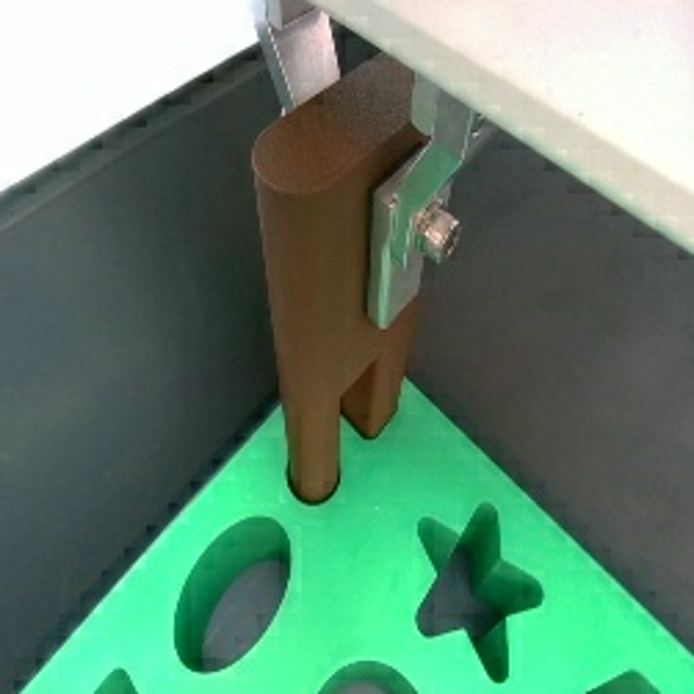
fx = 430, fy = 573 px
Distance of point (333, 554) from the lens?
7.5 in

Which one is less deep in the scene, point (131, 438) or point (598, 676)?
point (598, 676)

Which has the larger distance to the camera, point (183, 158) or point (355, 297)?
point (183, 158)

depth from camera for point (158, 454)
8.9 in

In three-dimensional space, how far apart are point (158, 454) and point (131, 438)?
0.7 in

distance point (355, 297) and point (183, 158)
4.2 in

